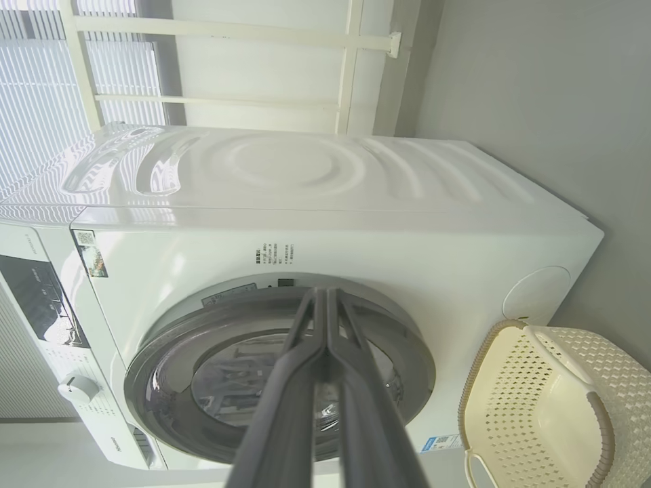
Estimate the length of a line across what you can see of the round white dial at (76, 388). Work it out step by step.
True span ≈ 5.4 cm
Opposite edges: (65, 378), (90, 400)
Apparent span = √((90 − 65)² + (400 − 378)²) = 33 px
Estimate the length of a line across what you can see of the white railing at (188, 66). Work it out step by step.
True span ≈ 93.9 cm
Opposite edges: (73, 66), (354, 66)
Apparent span = 354 − 73 = 281 px
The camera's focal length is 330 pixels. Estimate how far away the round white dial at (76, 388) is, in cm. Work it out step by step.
Depth = focal length × true span ÷ apparent span = 330 × 5.4 ÷ 33 = 54.0 cm
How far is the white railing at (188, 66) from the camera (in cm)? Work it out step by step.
Depth = focal length × true span ÷ apparent span = 330 × 93.9 ÷ 281 = 110.3 cm
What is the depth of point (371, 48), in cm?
112.2
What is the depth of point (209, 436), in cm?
60.9
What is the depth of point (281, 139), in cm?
74.8
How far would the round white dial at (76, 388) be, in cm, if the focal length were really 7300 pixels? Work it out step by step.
Depth = focal length × true span ÷ apparent span = 7300 × 5.4 ÷ 33 = 1194.5 cm
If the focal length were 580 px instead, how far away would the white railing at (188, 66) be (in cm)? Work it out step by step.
Depth = focal length × true span ÷ apparent span = 580 × 93.9 ÷ 281 = 193.8 cm
